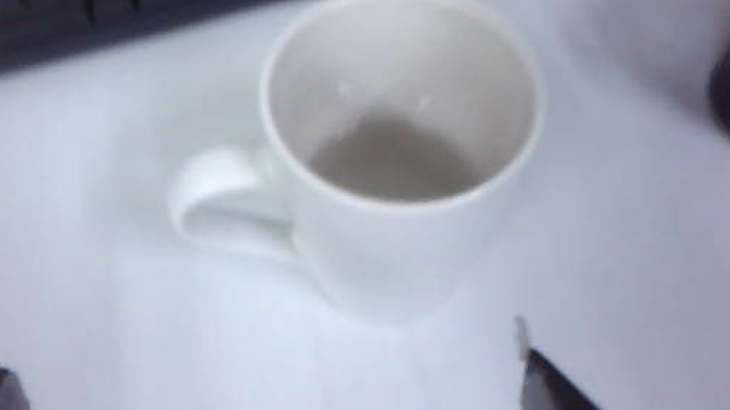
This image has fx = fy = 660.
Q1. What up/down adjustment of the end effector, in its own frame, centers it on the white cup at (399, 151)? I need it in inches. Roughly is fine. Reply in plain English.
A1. It's 3 inches down.

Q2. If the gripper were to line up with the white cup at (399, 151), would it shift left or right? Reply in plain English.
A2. I'd say right.

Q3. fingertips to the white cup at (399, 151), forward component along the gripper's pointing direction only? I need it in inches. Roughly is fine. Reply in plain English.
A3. It's 7 inches.

